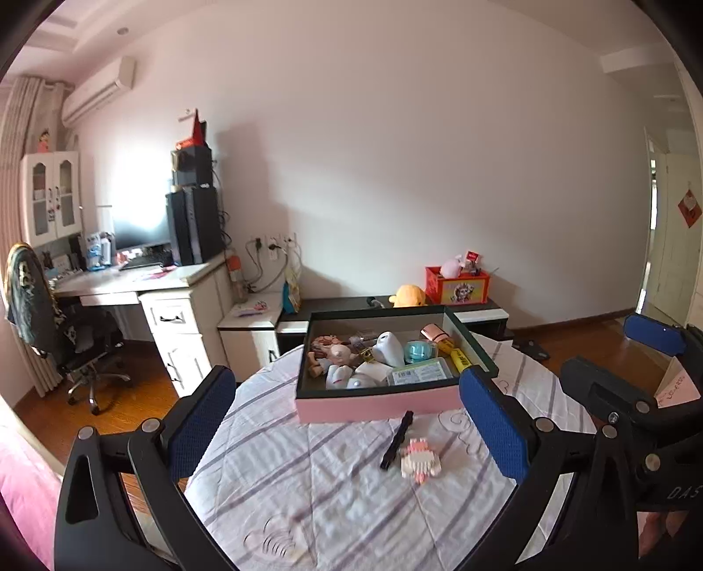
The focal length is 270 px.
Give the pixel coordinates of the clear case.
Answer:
(420,374)

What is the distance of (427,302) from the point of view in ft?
4.648

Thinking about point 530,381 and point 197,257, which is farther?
point 197,257

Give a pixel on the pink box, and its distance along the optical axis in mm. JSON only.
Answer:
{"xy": [378, 406], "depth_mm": 327}

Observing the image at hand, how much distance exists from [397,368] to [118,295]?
1316mm

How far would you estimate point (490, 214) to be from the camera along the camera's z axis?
1440mm

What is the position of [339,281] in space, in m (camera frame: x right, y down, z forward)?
(-0.029, -0.042, 1.555)

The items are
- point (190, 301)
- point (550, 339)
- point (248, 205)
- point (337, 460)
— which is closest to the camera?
point (337, 460)

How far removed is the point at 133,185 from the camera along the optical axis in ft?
4.287

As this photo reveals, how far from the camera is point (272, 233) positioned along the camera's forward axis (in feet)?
4.776

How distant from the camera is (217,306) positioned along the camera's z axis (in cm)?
123.4

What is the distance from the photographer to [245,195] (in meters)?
1.381

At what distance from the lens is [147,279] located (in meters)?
1.021

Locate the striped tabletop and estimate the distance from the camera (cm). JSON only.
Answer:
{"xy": [334, 496], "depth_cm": 22.4}

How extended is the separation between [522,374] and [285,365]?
1.372ft

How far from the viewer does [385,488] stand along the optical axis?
0.231 meters

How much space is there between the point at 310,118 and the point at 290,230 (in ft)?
2.126

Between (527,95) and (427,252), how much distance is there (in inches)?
54.93

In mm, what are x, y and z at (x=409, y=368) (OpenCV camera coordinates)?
(94, 115, 373)
